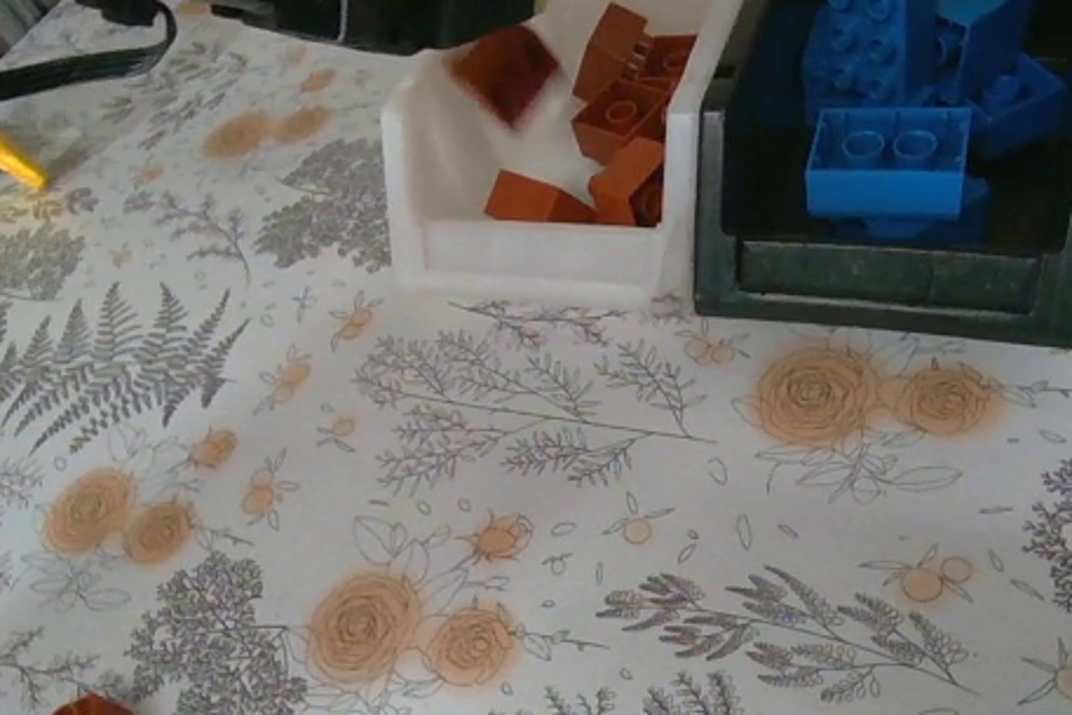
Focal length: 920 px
> Is the blue brick at (880,162) less than 7cm wide from edge to edge?
A: No
B: Yes
B: Yes
> Must the blue brick at (880,162) go left or right to be in the horizontal centre of the picture?
A: right
B: left
B: left
